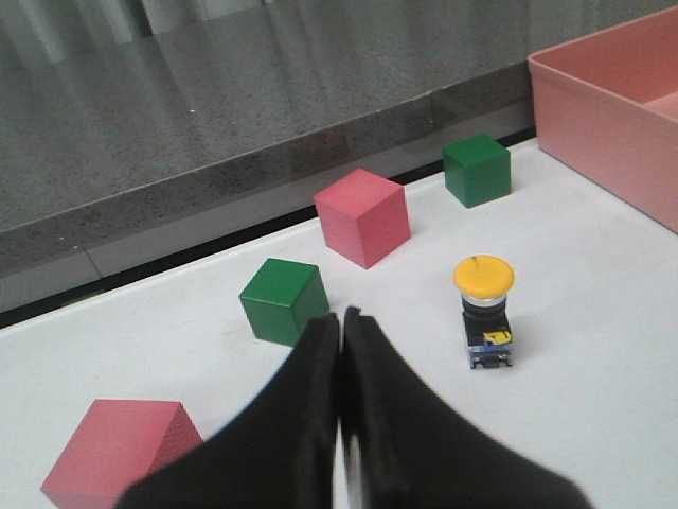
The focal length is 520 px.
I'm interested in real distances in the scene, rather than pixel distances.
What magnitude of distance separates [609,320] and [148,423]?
320 millimetres

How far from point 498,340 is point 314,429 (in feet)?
0.960

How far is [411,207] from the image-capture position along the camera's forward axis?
1.772 ft

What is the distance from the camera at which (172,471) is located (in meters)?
0.061

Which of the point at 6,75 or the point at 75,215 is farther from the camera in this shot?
the point at 6,75

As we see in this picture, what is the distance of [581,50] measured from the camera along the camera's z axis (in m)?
0.539

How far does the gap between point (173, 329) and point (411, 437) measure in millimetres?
426

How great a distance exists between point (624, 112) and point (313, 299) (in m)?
0.295

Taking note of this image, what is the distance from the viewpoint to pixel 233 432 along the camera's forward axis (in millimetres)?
71

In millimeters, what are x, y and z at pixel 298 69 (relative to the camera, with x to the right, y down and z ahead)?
(-53, -205, 663)

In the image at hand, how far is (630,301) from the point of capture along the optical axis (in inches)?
15.31

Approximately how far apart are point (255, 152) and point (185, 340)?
184 millimetres

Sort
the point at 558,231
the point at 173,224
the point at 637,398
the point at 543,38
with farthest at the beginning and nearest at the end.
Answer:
the point at 543,38, the point at 173,224, the point at 558,231, the point at 637,398

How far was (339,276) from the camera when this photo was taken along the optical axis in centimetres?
47.6

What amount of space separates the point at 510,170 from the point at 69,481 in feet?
1.415

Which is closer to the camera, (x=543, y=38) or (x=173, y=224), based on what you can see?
(x=173, y=224)

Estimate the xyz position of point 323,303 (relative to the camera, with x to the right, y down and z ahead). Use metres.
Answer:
(-0.013, 0.060, 0.428)

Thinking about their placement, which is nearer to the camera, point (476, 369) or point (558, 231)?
point (476, 369)

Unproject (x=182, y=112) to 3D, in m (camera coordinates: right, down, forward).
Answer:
(-0.186, -0.139, 0.617)

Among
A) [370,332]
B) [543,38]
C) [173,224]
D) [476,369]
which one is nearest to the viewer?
[370,332]

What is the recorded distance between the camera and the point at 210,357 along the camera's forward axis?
0.425 m

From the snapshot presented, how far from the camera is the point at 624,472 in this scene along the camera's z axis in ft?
0.962

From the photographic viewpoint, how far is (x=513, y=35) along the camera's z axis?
0.604m
